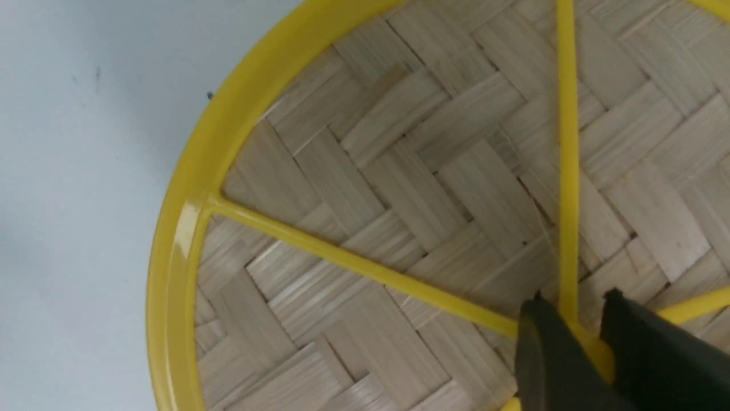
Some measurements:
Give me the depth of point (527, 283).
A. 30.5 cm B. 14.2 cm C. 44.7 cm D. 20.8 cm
B
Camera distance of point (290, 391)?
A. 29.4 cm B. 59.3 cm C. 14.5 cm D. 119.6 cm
C
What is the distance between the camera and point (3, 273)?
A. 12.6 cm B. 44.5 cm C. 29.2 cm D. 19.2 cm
C
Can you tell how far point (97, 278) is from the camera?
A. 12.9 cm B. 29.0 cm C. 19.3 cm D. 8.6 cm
B
